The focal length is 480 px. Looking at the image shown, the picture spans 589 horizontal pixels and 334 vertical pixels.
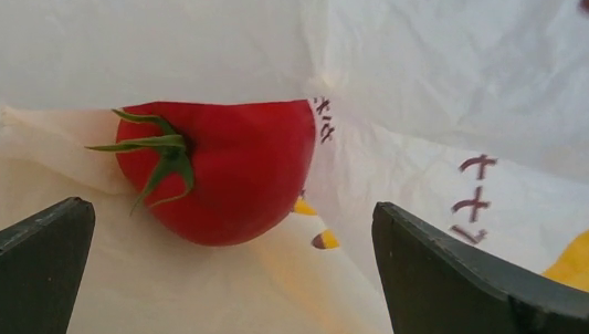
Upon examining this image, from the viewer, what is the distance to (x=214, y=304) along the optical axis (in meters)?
0.207

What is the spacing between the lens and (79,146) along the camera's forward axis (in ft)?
0.657

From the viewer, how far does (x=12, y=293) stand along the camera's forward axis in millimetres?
96

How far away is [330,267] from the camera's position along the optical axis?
0.264 metres

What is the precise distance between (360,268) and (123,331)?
0.142m

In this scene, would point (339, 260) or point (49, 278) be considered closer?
point (49, 278)

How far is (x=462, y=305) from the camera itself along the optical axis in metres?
0.091

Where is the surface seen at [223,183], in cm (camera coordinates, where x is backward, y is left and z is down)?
(-18.7, 2.8, 0.6)

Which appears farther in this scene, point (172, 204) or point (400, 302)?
point (172, 204)

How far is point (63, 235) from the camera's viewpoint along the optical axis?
123 mm

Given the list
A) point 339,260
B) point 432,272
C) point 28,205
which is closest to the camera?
point 432,272

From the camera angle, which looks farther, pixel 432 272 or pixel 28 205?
pixel 28 205

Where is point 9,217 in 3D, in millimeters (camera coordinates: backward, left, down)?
(-167, 106, 19)

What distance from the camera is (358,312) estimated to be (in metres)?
0.260

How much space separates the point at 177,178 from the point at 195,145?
0.015 m

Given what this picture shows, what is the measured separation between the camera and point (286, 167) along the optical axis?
19.1 cm

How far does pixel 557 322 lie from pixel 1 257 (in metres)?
0.097

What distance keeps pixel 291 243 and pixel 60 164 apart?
0.400 feet

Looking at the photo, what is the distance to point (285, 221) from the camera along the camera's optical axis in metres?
0.260

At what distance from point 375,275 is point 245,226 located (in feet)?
0.354

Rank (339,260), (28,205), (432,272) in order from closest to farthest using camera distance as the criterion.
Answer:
1. (432,272)
2. (28,205)
3. (339,260)

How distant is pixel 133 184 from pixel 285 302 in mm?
92

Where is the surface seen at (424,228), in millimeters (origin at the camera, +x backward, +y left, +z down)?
(-120, -31, 15)
